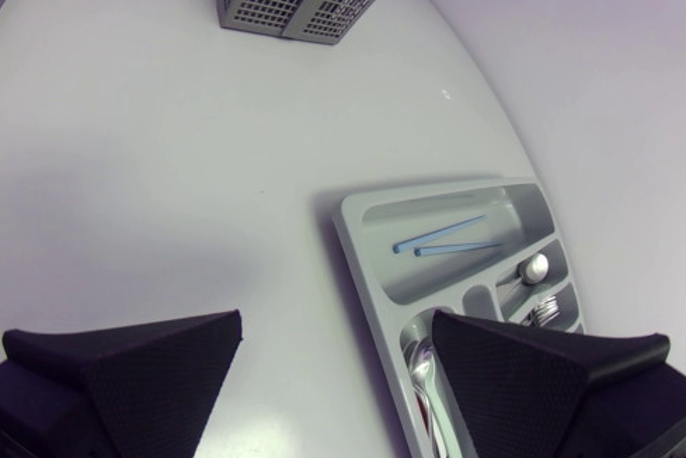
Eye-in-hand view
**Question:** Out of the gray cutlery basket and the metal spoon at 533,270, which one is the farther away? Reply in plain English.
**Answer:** My answer is the metal spoon.

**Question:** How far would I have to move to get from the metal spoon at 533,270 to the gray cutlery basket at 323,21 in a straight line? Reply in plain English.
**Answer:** 39 cm or so.

